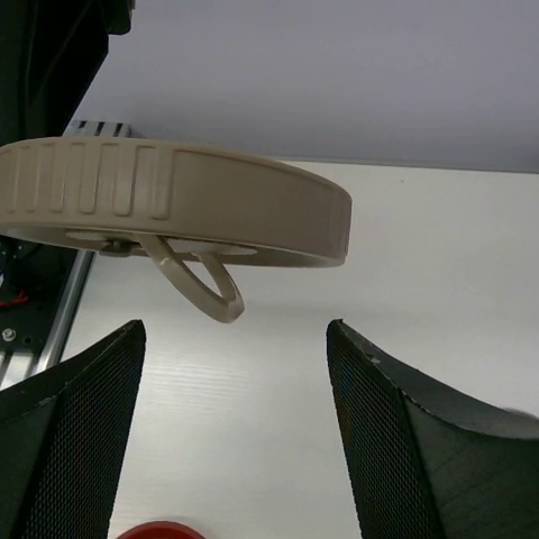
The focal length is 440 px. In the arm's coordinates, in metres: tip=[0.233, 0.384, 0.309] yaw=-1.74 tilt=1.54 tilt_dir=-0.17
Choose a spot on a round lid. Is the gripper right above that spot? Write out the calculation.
Round lid: at (166, 201)
Where the gripper would land: (232, 332)
Offset right in the picture ≈ -0.016 m
Offset up in the picture ≈ -0.005 m, ignoring height (the point only appears above the landing spot because of the viewpoint)
Picture right, in the arm's axes = (cos(yaw), sin(yaw)) = (cos(-1.74), sin(-1.74)) = (-0.168, -0.986)
Picture up, in the arm's axes = (-sin(yaw), cos(yaw)) = (0.986, -0.168)
Move = offset right · picture right + offset up · picture up = -0.016 · (-0.168, -0.986) + (-0.005) · (0.986, -0.168) = (-0.002, 0.017) m
Target = tip + move = (0.233, 0.384) + (-0.002, 0.017) = (0.231, 0.401) m
Length of the move = √((-0.002)² + 0.017²) = 0.017 m
Lined up (within 0.02 m)? 0.017 < 0.02, so yes
